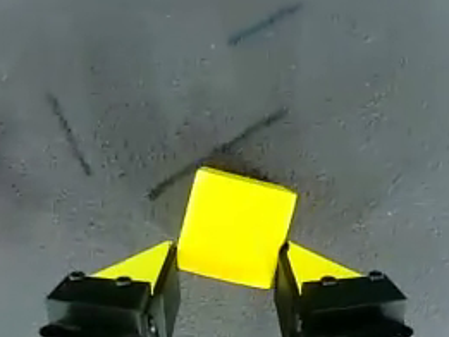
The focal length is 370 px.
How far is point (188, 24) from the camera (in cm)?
13.5
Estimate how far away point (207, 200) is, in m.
0.098
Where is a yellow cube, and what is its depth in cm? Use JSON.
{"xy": [238, 217], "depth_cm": 9.7}
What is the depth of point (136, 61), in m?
0.131
